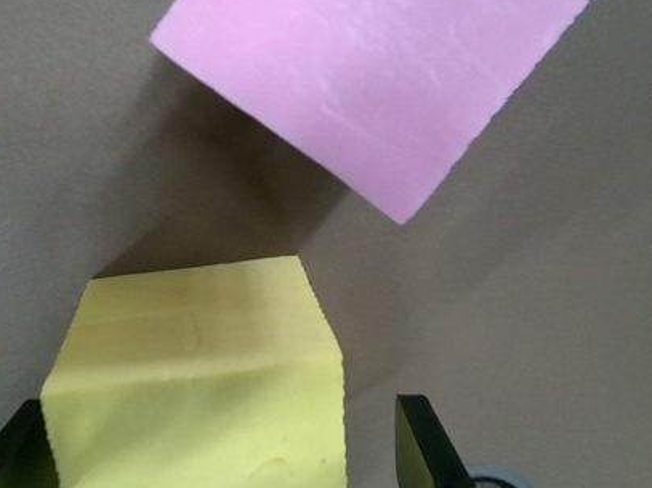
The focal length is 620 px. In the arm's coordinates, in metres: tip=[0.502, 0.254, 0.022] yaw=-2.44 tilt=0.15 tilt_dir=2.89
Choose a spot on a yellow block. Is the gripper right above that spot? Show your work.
Yellow block: pixel (193, 442)
Going straight down, the gripper lands at: (227, 411)
Error right in the image: about -0.008 m
Error up in the image: about 0.017 m, after correcting for the viewing angle (in raw pixels, the point is below the landing spot)
Image right, in the arm's axes = (cos(yaw), sin(yaw)) = (cos(-2.44), sin(-2.44)) = (-0.764, -0.645)
Image up, in the arm's axes = (-sin(yaw), cos(yaw)) = (0.645, -0.764)
Move = error right * image right + error up * image up = -0.008 * (-0.764, -0.645) + 0.017 * (0.645, -0.764) = (0.017, -0.008) m
Goal = tip + move = (0.502, 0.254) + (0.017, -0.008) = (0.519, 0.246) m
Distance to move = sqrt(0.017^2 + (-0.008)^2) = 0.019 m
Lined up (within 0.02 m)? 0.019 < 0.02, so yes
